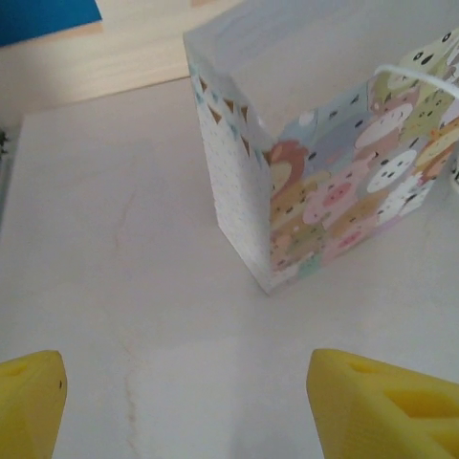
What is the lateral distance, with direction, from the gripper tips to the bag near 323,201?

Roughly 10.6 cm right for the bag near 323,201.

Suppose you drive the end effector forward by 40 cm. Would you still come up short of the bag near 323,201? Return a boolean.

false

